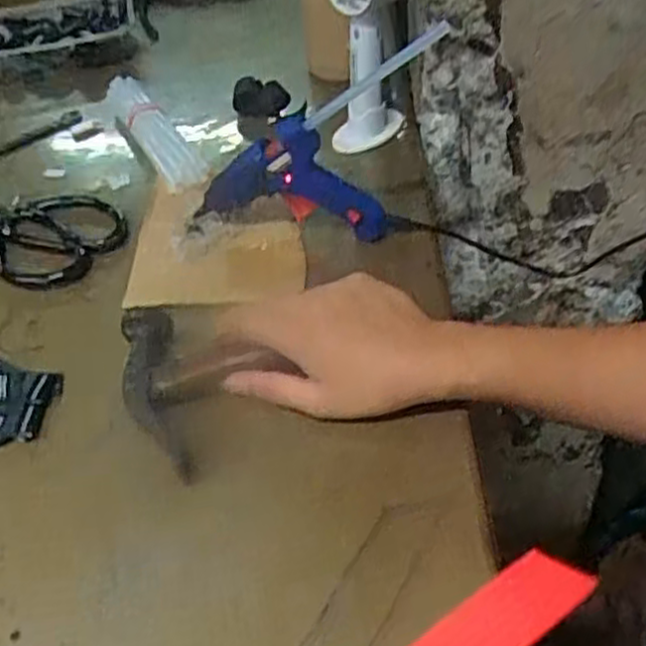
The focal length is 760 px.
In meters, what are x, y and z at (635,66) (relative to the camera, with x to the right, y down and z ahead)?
(0.228, -0.186, 0.554)

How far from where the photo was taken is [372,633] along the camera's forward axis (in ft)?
1.189

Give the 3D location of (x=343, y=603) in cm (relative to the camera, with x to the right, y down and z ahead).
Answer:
(1.0, 14.0, 37.8)

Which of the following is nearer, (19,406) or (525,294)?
(19,406)

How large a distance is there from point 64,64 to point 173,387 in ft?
1.591

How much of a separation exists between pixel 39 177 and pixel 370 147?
29.4 centimetres

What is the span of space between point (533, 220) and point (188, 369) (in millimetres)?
342

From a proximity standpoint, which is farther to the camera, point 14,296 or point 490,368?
point 14,296

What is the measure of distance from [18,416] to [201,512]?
0.458 feet

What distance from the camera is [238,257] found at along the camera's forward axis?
1.916 ft

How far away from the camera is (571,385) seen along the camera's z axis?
0.437 meters

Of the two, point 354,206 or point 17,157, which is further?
point 17,157

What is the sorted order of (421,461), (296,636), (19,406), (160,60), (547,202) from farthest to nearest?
(160,60)
(547,202)
(19,406)
(421,461)
(296,636)

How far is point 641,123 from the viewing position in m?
0.585

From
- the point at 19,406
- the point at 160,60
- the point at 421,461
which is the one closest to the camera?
the point at 421,461

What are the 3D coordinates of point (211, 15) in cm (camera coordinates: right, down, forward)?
(-13.6, -37.5, 93.6)

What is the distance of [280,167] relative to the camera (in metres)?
0.543

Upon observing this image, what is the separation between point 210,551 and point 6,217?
1.211 ft

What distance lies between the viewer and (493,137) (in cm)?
61.6

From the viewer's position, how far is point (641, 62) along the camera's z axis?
0.552 metres

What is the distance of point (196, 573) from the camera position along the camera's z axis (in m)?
0.397

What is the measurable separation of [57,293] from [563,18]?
16.13 inches

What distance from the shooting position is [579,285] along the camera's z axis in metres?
0.705
